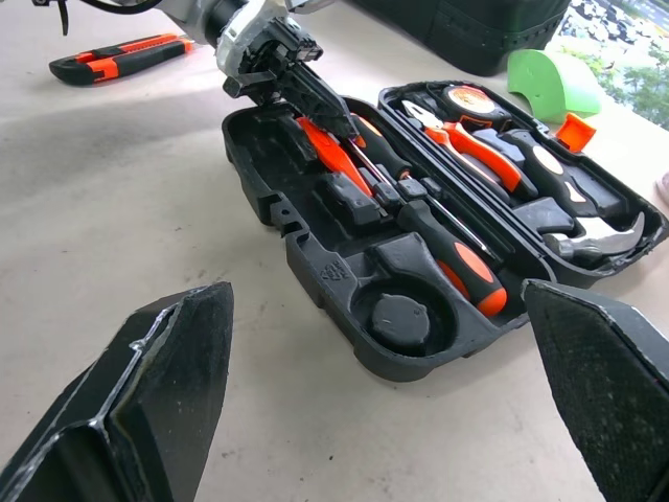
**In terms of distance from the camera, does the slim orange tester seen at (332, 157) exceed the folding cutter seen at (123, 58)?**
No

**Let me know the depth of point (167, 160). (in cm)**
30.7 centimeters

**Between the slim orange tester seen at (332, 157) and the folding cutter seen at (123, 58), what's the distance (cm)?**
22.9 centimeters

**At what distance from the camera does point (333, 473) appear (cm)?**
18.3 centimeters

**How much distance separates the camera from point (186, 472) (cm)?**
7.1 centimeters

